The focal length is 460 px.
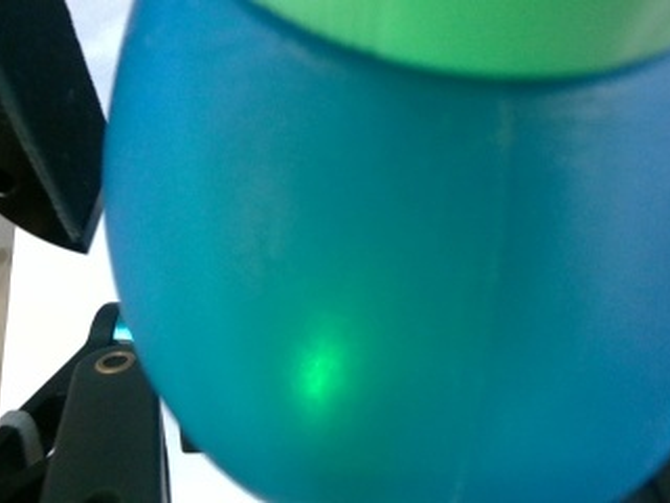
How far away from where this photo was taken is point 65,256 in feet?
0.76

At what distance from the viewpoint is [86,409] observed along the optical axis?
0.195 ft

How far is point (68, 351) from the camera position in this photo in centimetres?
21.2

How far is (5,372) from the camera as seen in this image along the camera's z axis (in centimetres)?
20.5

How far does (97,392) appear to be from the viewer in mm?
63

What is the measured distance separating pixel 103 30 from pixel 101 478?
341 mm

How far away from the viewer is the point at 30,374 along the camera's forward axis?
0.675 ft

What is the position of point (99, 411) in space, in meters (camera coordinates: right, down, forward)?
(-0.032, 0.022, 0.059)

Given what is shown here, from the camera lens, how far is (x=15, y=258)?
23.0 cm

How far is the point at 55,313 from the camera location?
0.22 metres

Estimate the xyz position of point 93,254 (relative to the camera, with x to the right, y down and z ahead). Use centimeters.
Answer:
(-13.0, 0.2, 23.4)

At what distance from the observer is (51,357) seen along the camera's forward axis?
0.689ft

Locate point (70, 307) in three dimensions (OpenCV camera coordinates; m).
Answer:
(-0.136, 0.029, 0.221)
